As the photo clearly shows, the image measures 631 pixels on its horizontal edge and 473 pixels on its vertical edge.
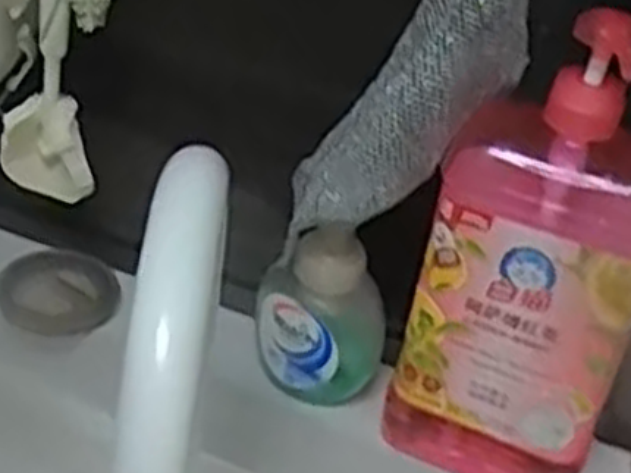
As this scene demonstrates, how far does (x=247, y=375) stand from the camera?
0.74 meters

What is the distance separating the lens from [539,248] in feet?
1.88

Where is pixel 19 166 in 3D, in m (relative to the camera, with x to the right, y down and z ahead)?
(-0.191, -0.045, 0.690)

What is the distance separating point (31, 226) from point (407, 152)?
349 mm

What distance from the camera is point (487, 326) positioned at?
1.982ft

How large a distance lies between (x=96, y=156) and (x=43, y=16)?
0.326 feet

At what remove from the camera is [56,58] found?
644 mm

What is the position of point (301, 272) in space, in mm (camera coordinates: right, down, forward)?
(-9, 21, 666)

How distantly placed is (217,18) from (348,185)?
12.4cm

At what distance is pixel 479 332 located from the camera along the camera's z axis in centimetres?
60.9

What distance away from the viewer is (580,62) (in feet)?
1.82

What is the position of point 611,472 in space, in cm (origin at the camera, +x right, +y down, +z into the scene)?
(17.8, 14.2, 70.6)

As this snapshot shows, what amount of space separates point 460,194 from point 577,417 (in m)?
0.14

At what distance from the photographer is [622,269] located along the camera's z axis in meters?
0.56

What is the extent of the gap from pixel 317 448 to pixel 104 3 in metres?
0.34

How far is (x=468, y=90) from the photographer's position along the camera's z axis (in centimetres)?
57.9

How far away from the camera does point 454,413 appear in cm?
64.4
